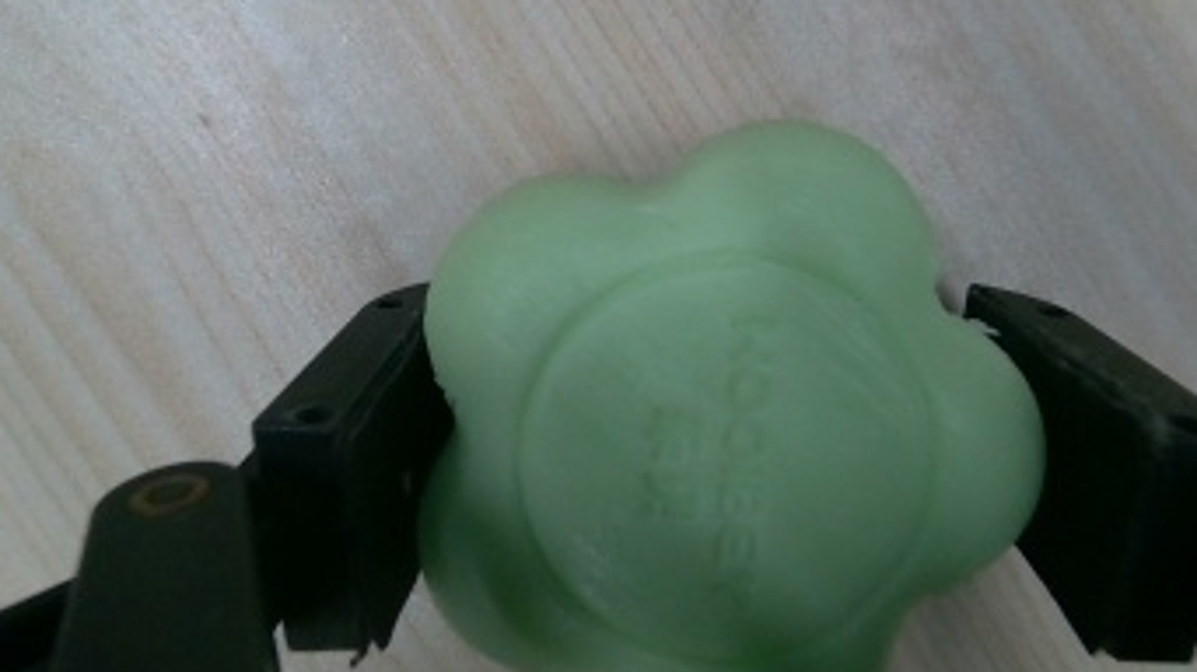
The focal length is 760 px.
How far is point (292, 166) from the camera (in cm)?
10.1
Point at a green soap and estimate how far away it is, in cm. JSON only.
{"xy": [743, 460], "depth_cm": 6.3}
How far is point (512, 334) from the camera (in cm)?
6.7
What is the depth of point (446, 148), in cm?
10.1
